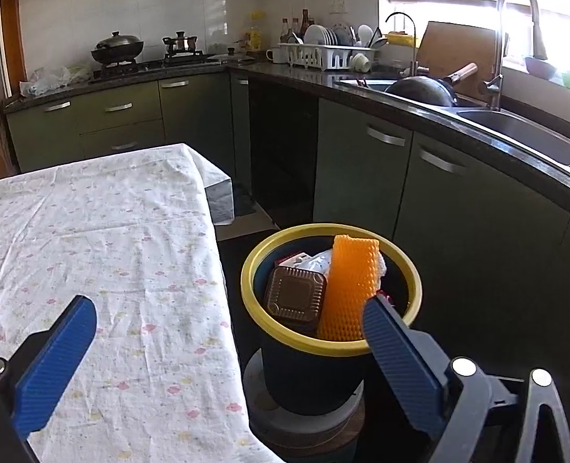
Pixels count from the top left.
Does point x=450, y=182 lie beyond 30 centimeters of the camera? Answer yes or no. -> Yes.
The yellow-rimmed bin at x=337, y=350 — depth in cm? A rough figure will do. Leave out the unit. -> 31
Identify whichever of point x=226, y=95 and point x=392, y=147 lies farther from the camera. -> point x=226, y=95
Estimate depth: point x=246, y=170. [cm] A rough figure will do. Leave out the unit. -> 177
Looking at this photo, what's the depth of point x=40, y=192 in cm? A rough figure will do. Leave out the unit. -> 47
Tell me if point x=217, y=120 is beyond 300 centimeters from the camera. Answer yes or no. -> No.
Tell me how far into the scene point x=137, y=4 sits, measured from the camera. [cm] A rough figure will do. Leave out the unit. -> 156
